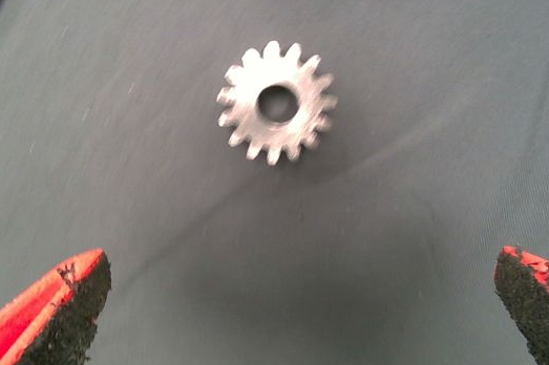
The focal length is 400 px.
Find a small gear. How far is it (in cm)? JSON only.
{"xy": [273, 70], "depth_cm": 13.5}
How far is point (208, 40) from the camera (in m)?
0.15
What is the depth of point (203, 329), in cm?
17.6
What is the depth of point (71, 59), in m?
0.15
